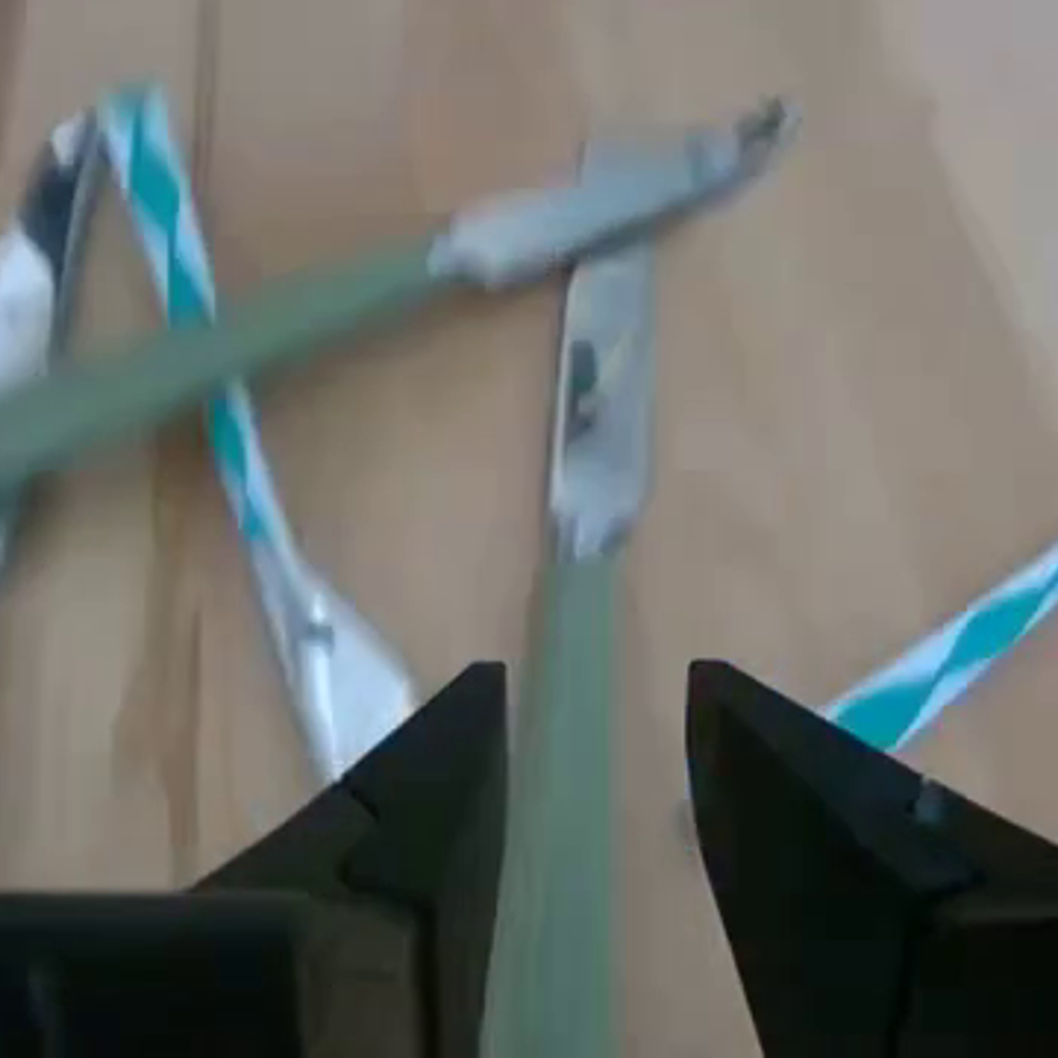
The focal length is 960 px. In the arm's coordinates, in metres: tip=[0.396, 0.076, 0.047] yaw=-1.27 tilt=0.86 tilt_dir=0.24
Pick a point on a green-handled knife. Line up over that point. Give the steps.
Green-handled knife: at (568, 747)
Where the gripper would land: (542, 801)
Offset right in the image ≈ 0.005 m
Offset up in the image ≈ 0.009 m
Image right, in the arm's axes = (cos(yaw), sin(yaw)) = (cos(-1.27), sin(-1.27)) = (0.296, -0.955)
Image up, in the arm's axes = (-sin(yaw), cos(yaw)) = (0.955, 0.296)
Move = offset right * image right + offset up * image up = 0.005 * (0.296, -0.955) + 0.009 * (0.955, 0.296) = (0.010, -0.002) m
Goal = tip + move = (0.396, 0.076) + (0.010, -0.002) = (0.406, 0.074) m
Distance to move = sqrt(0.010^2 + (-0.002)^2) = 0.010 m
Lined up to begin with (within 0.02 m)? 0.010 < 0.02, so yes
